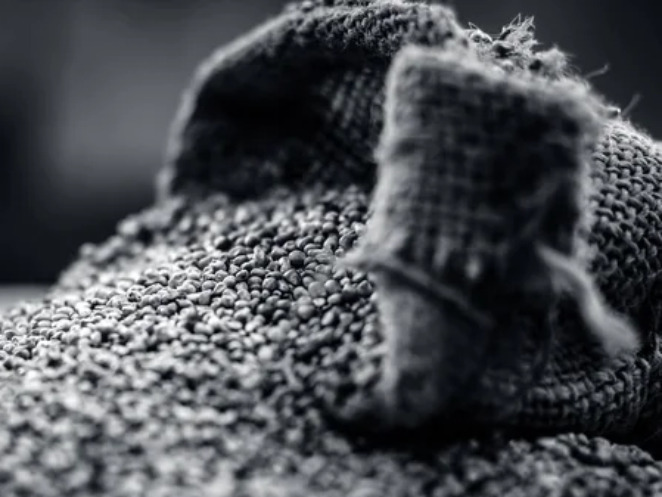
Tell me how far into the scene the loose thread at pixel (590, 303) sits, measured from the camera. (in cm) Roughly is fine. approximately 21cm
